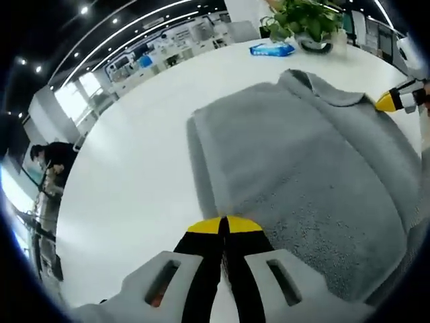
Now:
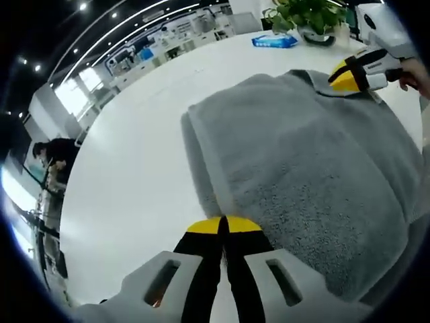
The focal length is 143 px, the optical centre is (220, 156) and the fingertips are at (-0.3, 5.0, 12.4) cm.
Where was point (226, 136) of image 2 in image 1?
[230, 142]
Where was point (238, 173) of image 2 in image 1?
[241, 179]
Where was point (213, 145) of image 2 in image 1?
[217, 150]
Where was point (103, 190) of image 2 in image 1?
[102, 196]
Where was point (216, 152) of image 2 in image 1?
[219, 157]
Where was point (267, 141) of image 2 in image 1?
[270, 149]
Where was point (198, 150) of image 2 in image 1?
[201, 154]
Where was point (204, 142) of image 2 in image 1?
[208, 147]
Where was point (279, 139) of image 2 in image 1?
[283, 148]
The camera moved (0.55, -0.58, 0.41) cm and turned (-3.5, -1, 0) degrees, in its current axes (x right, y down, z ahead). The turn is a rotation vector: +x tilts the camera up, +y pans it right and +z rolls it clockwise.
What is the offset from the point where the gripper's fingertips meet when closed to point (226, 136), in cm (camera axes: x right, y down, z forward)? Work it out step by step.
Same point in image 1: (230, 142)
Lens distortion: small
With the camera's turn undone = (230, 142) rotated by (3.5, 1, 0) degrees = (233, 133)
Parallax in x = 233 − 226 = 7 px, too small to triangulate
Depth ≈ 17.2 cm
Right of the camera = (x − centre x) × depth ÷ focal length = (226 − 220) × 17.2 ÷ 143 = 0.7 cm
Down from the camera = (y − centre y) × depth ÷ focal length = (136 − 156) × 17.2 ÷ 143 = -2.4 cm
Offset = (right, down, depth) − fingertips = (0.7, -2.4, 17.2) − (-0.3, 5.0, 12.4) = (1.0, -7.4, 4.8) cm
Would the fingertips close on that exact spot? no
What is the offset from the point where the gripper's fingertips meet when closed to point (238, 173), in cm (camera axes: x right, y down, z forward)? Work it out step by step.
Same point in image 1: (241, 179)
Lens distortion: small
With the camera's turn undone = (241, 179) rotated by (3.5, 1, 0) degrees = (243, 170)
Parallax in x = 243 − 238 = 5 px, too small to triangulate
Depth ≈ 14.0 cm
Right of the camera = (x − centre x) × depth ÷ focal length = (238 − 220) × 14.0 ÷ 143 = 1.8 cm
Down from the camera = (y − centre y) × depth ÷ focal length = (173 − 156) × 14.0 ÷ 143 = 1.7 cm
Offset = (right, down, depth) − fingertips = (1.8, 1.7, 14.0) − (-0.3, 5.0, 12.4) = (2.1, -3.3, 1.6) cm
Would the fingertips close on that exact spot? no
